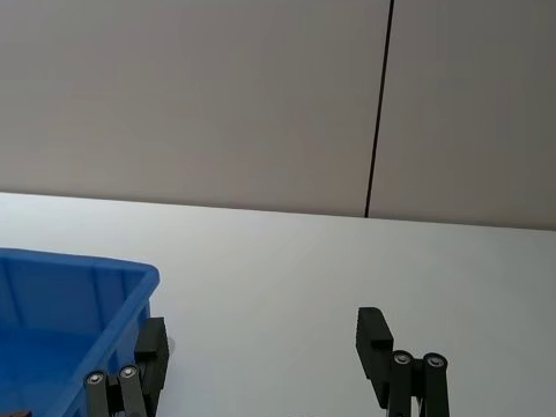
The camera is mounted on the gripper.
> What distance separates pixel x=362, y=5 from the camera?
Roughly 0.494 metres from the viewpoint.
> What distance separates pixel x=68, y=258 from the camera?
Roughly 0.341 metres from the viewpoint.
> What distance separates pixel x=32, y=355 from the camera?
Roughly 0.338 metres from the viewpoint.
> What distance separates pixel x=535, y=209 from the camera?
Roughly 0.565 metres from the viewpoint.
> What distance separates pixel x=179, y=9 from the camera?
Roughly 0.513 metres from the viewpoint.
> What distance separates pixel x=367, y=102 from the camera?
Roughly 0.534 metres from the viewpoint.
